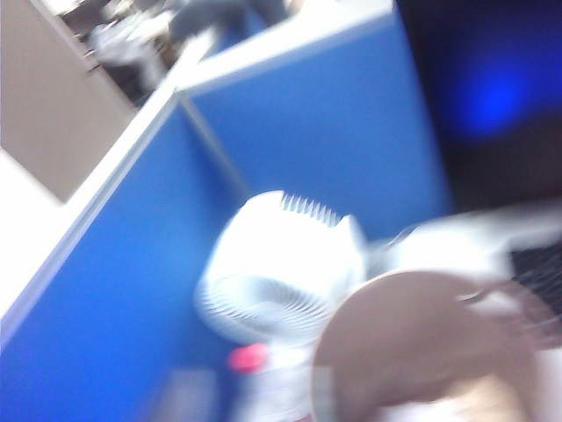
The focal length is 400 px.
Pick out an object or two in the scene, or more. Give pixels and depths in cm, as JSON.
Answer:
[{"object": "white desk fan", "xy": [281, 265], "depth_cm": 49.7}]

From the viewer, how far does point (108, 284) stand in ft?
1.470

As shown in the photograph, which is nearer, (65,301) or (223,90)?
(65,301)

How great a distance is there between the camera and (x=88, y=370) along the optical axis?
0.410m

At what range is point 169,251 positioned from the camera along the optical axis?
53.6 centimetres

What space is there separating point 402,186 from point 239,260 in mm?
302

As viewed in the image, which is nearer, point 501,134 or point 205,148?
point 501,134

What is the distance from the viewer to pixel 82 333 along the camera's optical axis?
411mm

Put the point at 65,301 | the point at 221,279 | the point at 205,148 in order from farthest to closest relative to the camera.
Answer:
1. the point at 205,148
2. the point at 221,279
3. the point at 65,301

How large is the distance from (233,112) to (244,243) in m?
0.217

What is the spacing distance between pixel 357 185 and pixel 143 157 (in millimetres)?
335

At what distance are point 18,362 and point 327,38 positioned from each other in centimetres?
47.8

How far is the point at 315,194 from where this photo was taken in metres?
0.691

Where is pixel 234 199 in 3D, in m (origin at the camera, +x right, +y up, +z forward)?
(-0.093, 0.022, 0.689)

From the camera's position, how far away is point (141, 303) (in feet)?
1.588

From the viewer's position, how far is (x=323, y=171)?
25.63 inches

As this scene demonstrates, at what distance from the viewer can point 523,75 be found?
0.452 m

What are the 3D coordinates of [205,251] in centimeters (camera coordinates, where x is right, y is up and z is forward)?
(-12.5, -5.9, 60.3)
